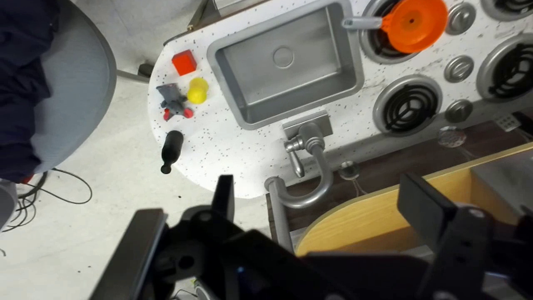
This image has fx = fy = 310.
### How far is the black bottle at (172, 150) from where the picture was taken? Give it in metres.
0.54 metres.

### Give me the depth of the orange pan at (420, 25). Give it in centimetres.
48 centimetres.

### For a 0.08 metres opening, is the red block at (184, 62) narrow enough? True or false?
True.

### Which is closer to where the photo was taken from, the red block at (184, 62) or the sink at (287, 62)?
The red block.

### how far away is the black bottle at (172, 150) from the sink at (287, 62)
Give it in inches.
11 inches.

